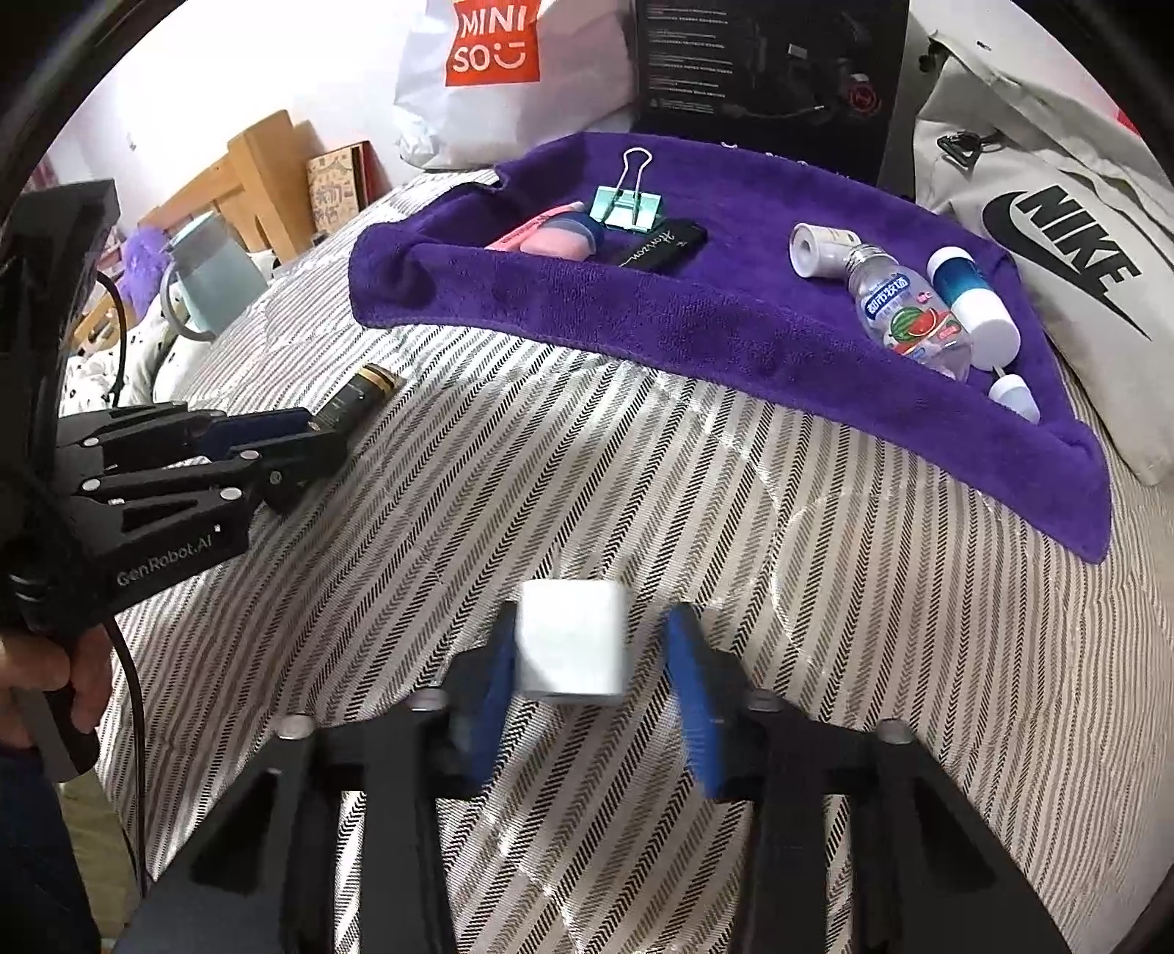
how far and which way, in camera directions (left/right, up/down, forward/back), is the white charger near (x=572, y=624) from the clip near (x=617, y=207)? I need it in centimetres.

1.8 centimetres to the left, 20.0 centimetres down, 11.9 centimetres back

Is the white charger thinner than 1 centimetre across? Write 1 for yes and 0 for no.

0

